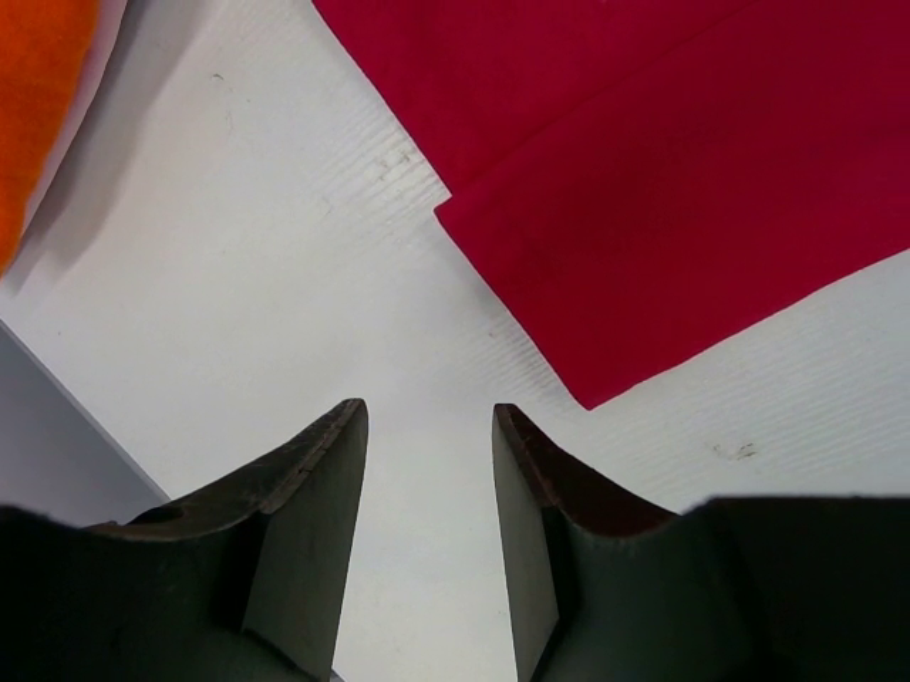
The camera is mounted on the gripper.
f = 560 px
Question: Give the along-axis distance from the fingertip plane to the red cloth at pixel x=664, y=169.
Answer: Something like 9 centimeters.

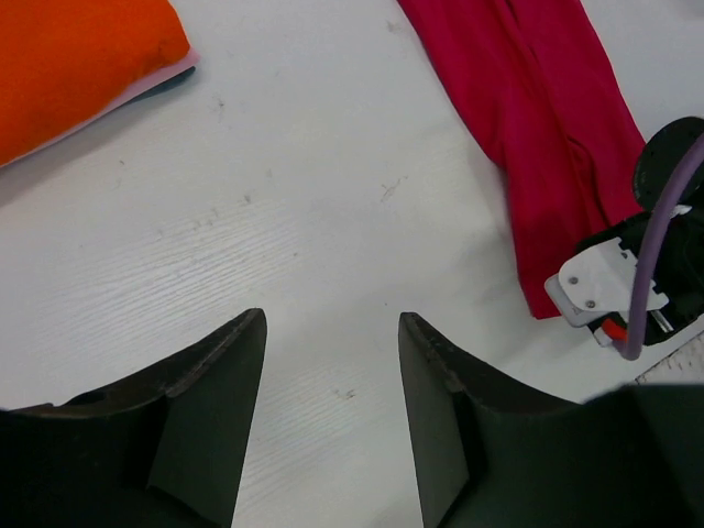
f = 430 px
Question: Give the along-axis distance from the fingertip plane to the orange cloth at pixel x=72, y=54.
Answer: Something like 20 centimeters.

